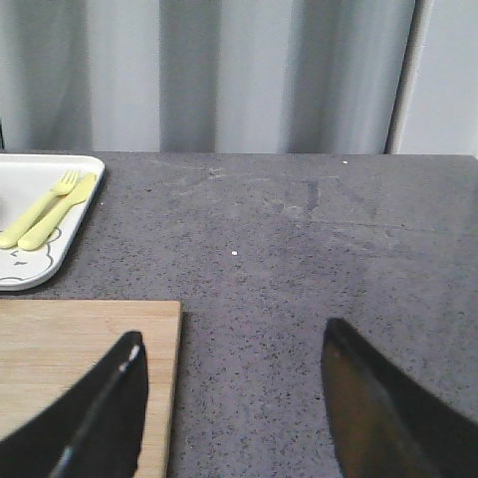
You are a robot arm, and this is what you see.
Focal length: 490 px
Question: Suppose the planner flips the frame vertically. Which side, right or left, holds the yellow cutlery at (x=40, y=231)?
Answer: Left.

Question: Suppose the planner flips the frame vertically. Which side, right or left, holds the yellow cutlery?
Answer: Left.

